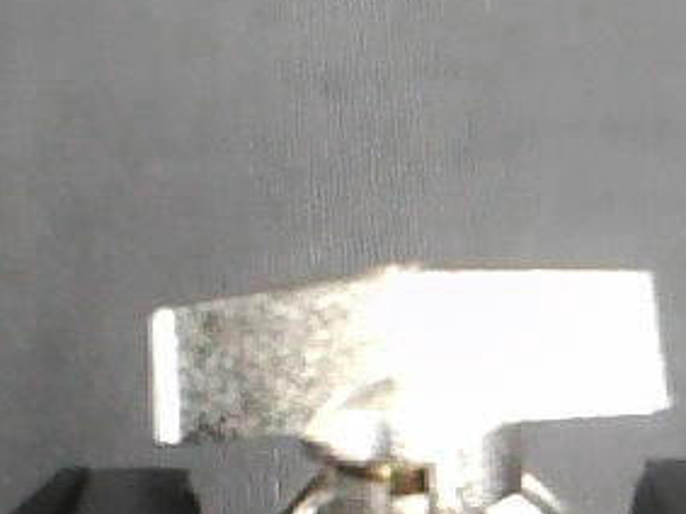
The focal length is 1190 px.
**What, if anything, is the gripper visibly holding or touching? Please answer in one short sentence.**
The gripper is not visibly holding or touching anything.

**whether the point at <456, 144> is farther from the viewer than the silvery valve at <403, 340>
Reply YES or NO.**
YES

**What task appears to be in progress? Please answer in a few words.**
Possibly approaching a metal handle to grasp or turn it.

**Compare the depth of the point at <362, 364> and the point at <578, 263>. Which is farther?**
the point at <578, 263>

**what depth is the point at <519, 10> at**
47.2 centimeters

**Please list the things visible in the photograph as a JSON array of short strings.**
["shiny silvery metal valve-like handle", "grey background surface", "dark gripper fingers"]

